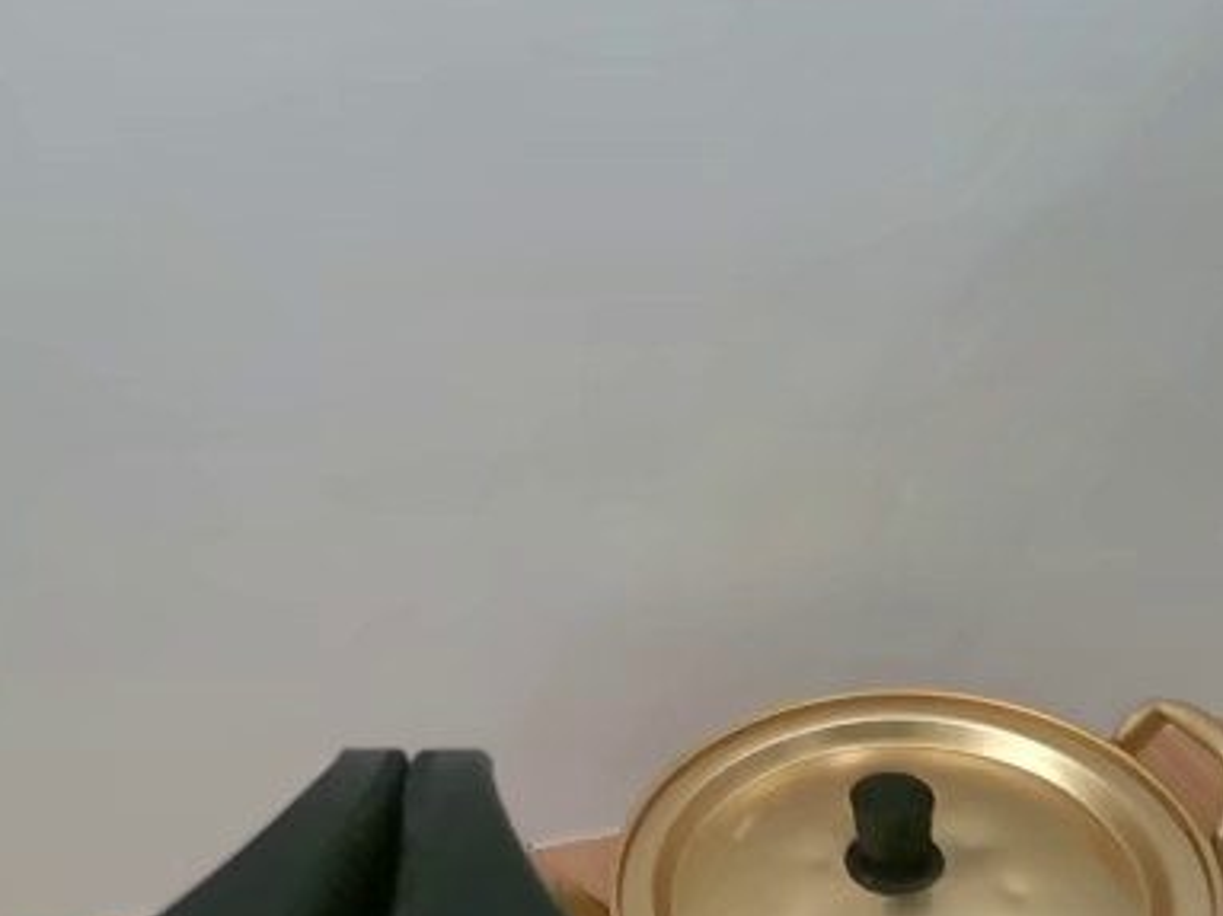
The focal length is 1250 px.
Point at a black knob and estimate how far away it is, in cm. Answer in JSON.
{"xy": [895, 860], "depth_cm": 35.1}
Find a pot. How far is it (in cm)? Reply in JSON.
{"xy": [940, 908], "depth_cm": 34.2}
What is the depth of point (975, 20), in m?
0.38
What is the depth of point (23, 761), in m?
0.47
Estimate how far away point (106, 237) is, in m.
0.38
